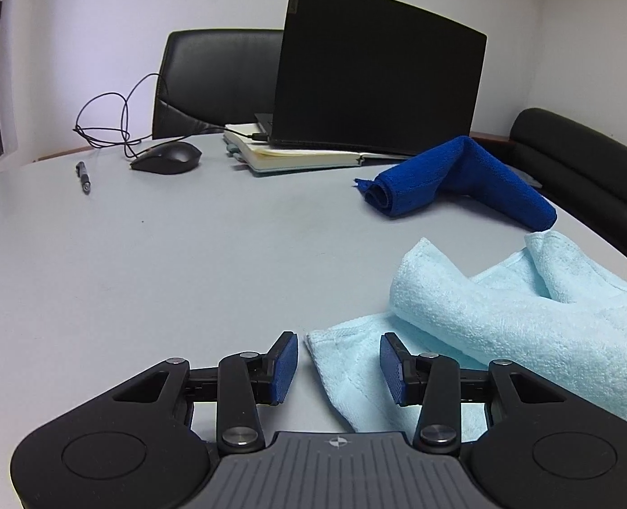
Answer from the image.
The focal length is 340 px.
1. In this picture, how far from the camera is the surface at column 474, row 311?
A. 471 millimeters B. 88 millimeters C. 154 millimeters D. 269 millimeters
C.
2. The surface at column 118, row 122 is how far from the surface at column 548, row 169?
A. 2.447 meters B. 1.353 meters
A.
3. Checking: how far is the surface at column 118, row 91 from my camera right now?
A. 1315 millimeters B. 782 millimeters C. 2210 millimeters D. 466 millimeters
A.
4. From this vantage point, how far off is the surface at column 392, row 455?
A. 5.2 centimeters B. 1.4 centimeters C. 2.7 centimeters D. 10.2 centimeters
A.
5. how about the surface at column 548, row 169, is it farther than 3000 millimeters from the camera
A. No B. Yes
A.
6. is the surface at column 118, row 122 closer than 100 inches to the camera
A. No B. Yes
B.
